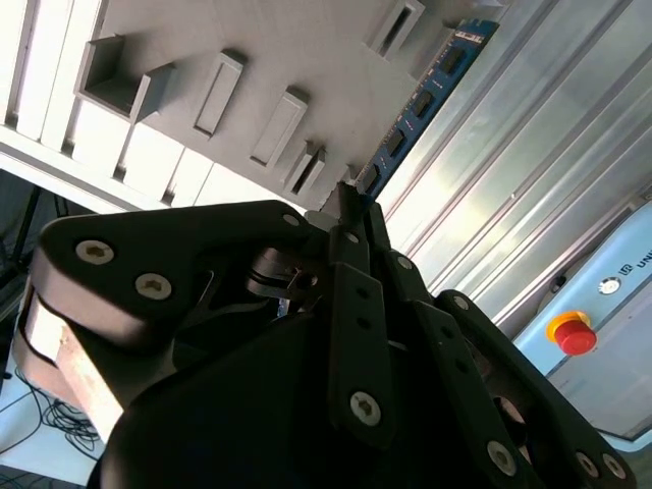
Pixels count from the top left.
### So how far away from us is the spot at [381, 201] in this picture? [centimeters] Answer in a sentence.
I'd estimate 32.3 cm.

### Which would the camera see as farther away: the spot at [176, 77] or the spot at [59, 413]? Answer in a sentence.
The spot at [59, 413] is the more distant one.

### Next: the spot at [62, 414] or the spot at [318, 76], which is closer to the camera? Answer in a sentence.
It's the spot at [318, 76].

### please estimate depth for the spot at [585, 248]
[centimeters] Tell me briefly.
About 34.4 cm.

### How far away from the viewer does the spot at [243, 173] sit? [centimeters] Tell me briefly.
Somewhere near 30.6 cm.

